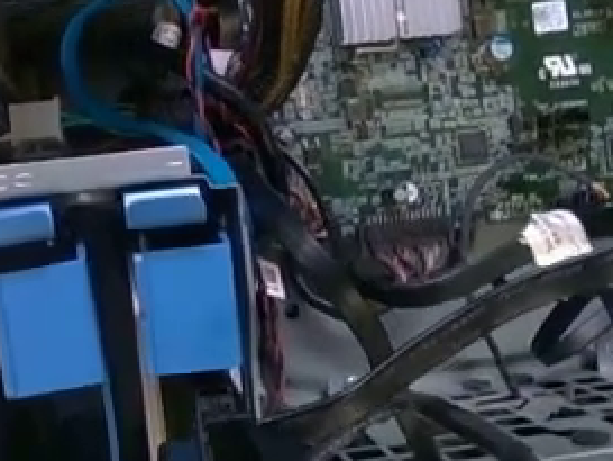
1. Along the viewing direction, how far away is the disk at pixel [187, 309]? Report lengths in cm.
18.5 cm
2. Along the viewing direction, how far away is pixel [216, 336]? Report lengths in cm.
18.7 cm
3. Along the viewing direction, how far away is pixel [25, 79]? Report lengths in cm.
23.9 cm
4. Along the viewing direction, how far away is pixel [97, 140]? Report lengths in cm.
24.7 cm
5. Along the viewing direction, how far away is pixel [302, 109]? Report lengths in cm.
32.6 cm
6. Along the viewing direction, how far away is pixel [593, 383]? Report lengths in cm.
34.5 cm
